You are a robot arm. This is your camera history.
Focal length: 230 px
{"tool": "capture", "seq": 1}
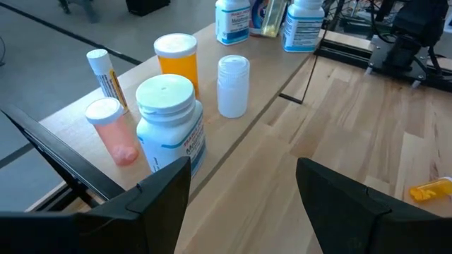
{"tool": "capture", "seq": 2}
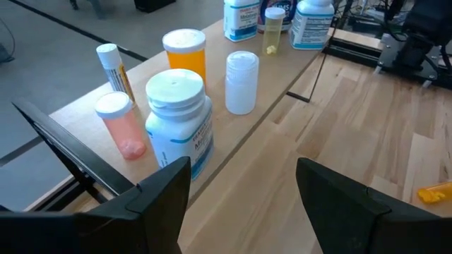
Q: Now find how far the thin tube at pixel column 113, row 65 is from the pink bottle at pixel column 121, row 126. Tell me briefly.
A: ~7.3 centimeters
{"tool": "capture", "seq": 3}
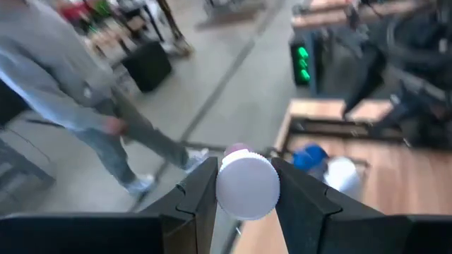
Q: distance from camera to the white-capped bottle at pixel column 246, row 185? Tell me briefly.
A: About 8.9 centimeters from the camera.
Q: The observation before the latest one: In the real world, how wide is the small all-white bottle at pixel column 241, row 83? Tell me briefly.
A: I'd estimate 3.3 centimeters.
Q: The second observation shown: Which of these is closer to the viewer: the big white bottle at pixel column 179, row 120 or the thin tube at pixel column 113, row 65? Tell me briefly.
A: The big white bottle is nearer the lens.
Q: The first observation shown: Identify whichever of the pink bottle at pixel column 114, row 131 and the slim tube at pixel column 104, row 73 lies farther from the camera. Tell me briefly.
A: My answer is the slim tube.
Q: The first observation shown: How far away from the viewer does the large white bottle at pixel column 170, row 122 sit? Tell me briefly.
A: Close to 15.1 centimeters.
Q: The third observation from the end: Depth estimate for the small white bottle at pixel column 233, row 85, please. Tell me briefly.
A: 22.7 centimeters or so.
